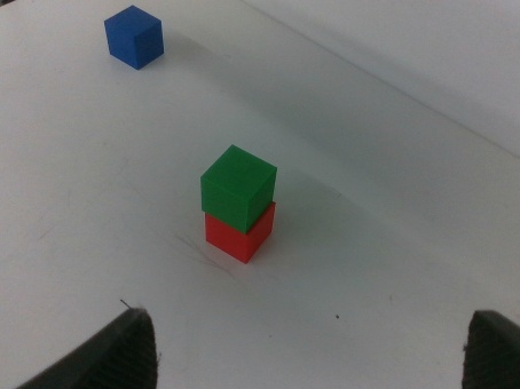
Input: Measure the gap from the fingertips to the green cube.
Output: 34.1 cm
